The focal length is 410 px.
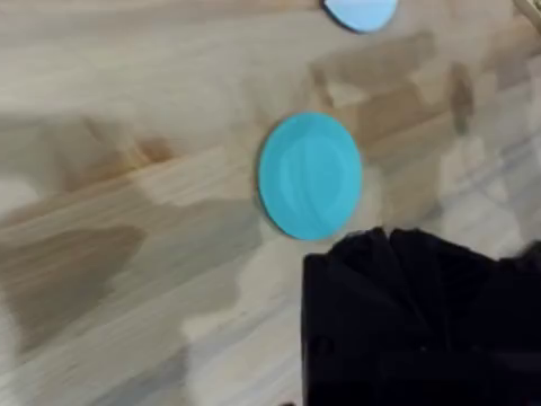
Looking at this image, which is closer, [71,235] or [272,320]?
[71,235]

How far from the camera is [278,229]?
1.183 feet

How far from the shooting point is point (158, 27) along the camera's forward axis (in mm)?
301

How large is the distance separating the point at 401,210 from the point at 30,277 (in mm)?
348

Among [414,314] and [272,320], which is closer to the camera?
[414,314]

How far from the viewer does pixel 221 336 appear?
0.334 m

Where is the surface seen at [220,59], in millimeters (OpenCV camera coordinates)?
(-39, -113, 326)

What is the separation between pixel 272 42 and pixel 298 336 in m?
0.262

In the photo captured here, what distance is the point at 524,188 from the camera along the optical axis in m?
0.589

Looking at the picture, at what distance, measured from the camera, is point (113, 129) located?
286 millimetres

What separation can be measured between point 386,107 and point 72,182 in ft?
0.999

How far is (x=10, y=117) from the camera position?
256 mm

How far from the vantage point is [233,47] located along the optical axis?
0.332 meters

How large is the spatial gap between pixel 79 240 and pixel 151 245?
0.047 metres

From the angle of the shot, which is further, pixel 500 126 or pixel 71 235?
pixel 500 126

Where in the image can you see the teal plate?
(310, 175)

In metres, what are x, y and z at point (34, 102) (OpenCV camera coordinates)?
(-0.145, -0.062, 0.262)

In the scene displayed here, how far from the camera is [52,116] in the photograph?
26.7cm
